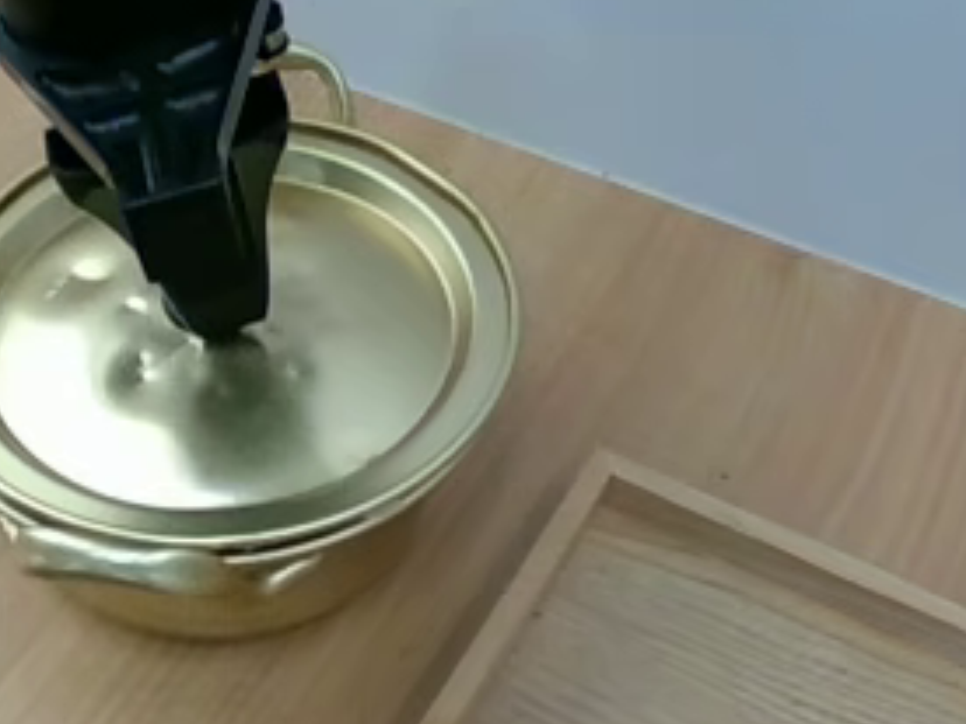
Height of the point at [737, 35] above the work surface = 0.073 meters.
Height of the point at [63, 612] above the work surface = 0.000 meters.
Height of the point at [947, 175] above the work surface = 0.047 meters.
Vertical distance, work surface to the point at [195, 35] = 0.181 meters.
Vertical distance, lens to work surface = 0.343 meters.
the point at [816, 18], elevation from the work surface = 0.087 meters.
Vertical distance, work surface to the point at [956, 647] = 0.016 meters.
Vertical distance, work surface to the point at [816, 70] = 0.070 meters.
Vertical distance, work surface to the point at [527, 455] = 0.000 meters.
